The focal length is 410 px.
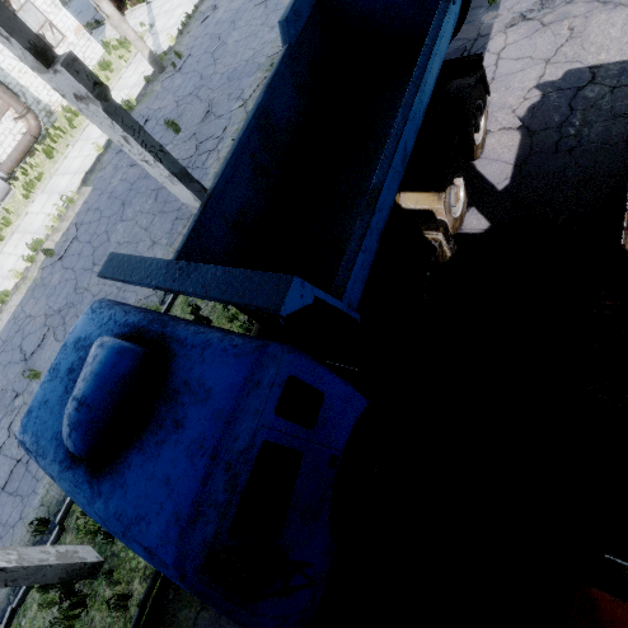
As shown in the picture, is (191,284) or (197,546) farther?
(191,284)

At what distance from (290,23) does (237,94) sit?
722 centimetres

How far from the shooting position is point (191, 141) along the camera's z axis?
12913 millimetres

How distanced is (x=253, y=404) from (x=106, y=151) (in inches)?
662

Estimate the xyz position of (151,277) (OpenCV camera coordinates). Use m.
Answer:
(-1.68, -0.39, 4.16)

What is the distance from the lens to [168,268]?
161 inches

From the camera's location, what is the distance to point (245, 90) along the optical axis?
12.7 m

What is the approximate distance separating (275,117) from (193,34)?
1471cm

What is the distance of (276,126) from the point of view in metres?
6.48

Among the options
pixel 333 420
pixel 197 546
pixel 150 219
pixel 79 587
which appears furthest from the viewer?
pixel 150 219

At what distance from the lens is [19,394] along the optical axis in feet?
37.2

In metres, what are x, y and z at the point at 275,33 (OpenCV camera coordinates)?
(-1.36, -9.74, 13.42)

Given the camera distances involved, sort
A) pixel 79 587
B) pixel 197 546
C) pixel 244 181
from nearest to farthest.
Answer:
pixel 197 546 < pixel 244 181 < pixel 79 587

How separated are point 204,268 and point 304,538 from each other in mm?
2677

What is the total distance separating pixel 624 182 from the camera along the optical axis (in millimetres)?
6053

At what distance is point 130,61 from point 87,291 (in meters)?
14.3

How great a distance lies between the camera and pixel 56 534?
8.33 meters

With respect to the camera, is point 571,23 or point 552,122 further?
point 571,23

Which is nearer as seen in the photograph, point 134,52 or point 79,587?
point 79,587

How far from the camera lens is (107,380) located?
3397 millimetres

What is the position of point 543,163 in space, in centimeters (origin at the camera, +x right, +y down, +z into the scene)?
(387, -257, 679)

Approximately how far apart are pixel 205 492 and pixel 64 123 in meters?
23.9

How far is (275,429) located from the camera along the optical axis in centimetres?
330
